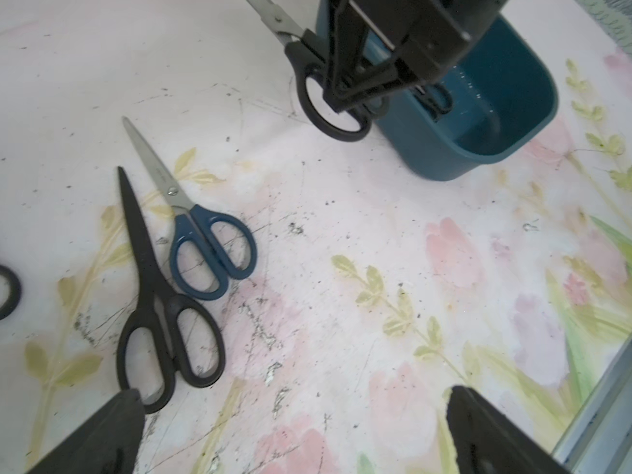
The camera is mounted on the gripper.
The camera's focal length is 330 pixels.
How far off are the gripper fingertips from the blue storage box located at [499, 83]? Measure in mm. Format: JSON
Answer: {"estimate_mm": 404}
